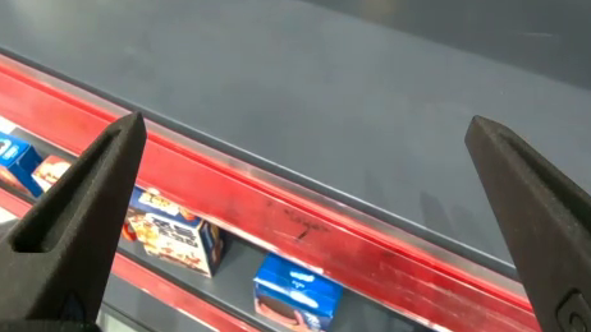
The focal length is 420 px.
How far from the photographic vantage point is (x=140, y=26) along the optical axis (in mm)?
296

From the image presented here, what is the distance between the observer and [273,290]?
0.495 meters

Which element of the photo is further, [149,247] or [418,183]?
[149,247]

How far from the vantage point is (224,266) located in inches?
23.71

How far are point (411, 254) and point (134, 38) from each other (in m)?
0.232

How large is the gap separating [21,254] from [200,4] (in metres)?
0.282

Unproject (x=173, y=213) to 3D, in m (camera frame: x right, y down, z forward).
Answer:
(-0.146, 0.056, 0.494)

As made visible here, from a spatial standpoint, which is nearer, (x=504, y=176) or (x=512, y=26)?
(x=504, y=176)

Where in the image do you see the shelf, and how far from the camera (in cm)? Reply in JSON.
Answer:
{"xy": [319, 77], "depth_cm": 28.3}

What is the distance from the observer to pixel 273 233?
26.8 cm

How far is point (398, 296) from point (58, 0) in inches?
12.73

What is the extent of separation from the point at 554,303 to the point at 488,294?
15.0 cm

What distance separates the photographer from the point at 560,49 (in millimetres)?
319

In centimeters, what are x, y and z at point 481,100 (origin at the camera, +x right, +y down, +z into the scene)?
(12.5, -4.5, 28.4)

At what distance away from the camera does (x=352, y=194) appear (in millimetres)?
237

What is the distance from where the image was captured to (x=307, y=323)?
51.6 cm

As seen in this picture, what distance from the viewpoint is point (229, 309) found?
57.6 cm

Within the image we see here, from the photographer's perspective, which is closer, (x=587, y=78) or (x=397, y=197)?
(x=397, y=197)
